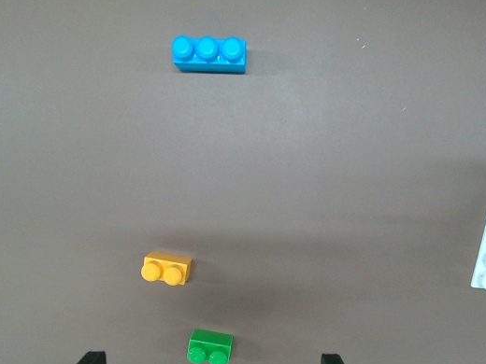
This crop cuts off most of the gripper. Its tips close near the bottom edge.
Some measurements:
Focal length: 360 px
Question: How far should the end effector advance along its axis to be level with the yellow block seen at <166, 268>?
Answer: roughly 14 inches

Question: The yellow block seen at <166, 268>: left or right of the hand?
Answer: left

